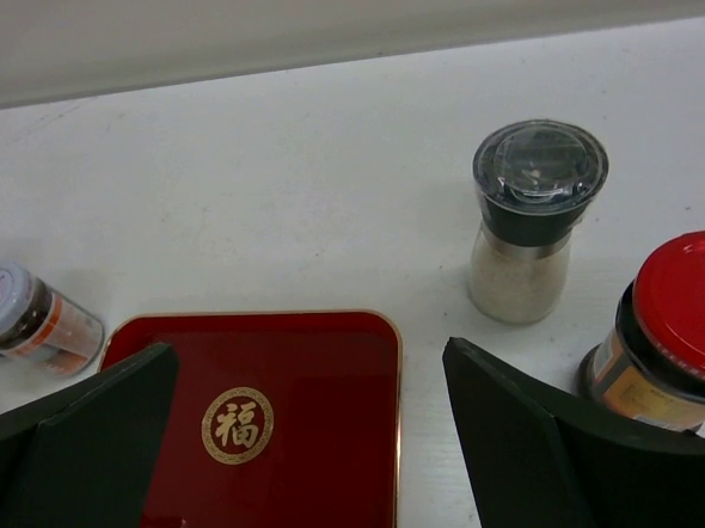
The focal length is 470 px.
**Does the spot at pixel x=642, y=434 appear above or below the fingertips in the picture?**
Below

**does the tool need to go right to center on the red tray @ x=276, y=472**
No

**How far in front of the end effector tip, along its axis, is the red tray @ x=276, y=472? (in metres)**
0.029 m

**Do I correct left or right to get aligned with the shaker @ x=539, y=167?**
Right

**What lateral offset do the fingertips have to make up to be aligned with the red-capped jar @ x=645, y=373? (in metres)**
Right 0.140 m

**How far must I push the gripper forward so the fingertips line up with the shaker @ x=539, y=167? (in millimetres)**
110 mm

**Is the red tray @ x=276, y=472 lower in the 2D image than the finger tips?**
Yes

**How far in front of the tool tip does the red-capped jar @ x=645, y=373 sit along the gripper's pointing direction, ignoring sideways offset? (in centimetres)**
1.7 cm

